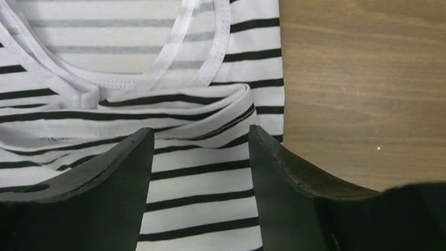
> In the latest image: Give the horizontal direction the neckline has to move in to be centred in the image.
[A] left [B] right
B
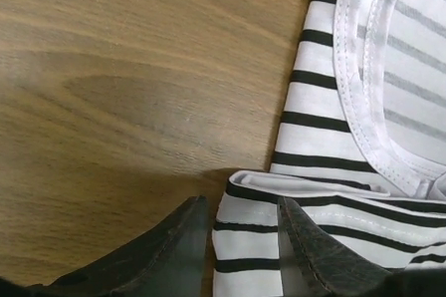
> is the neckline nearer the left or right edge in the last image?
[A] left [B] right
B
